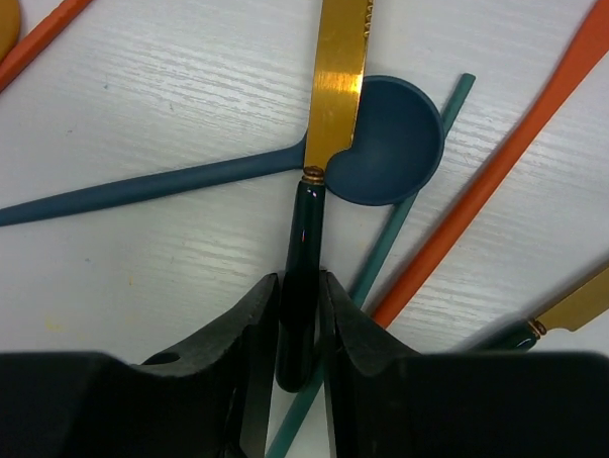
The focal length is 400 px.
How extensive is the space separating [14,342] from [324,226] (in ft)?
0.440

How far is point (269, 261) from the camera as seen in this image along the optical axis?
0.150m

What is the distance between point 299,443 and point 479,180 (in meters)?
0.129

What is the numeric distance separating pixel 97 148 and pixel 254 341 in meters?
0.099

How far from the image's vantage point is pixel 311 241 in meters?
0.138

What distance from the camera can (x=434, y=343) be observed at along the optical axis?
0.156 m

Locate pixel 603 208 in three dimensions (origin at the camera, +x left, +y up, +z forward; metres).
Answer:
(-0.109, 0.007, 0.141)

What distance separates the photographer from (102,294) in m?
0.156

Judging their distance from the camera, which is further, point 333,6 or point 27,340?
point 27,340

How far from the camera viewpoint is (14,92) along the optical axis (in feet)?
0.458

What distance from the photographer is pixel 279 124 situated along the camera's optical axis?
139 mm

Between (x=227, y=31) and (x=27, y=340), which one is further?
(x=27, y=340)

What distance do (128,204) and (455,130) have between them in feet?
0.394

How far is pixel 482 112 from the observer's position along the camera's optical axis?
0.136 m

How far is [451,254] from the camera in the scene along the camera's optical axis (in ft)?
0.483

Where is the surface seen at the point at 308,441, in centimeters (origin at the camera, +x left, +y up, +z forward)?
(-0.2, -9.0, 16.8)

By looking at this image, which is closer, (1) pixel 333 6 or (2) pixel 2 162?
(1) pixel 333 6
